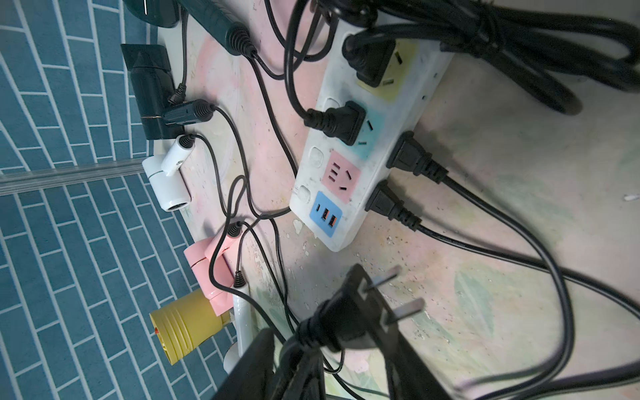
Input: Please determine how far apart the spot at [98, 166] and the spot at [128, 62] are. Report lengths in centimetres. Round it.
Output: roughly 41 centimetres
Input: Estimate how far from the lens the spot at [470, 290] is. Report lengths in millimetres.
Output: roughly 179 millimetres
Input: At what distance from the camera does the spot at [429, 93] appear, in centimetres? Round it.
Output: roughly 15 centimetres
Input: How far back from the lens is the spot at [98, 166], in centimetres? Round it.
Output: roughly 65 centimetres
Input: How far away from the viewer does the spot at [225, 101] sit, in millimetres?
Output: roughly 349 millimetres
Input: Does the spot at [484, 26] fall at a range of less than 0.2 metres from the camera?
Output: yes
